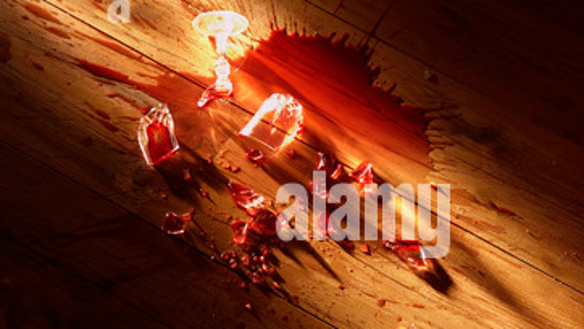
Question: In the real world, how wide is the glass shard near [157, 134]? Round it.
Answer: 4cm

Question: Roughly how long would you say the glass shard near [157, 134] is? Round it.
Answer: 7cm

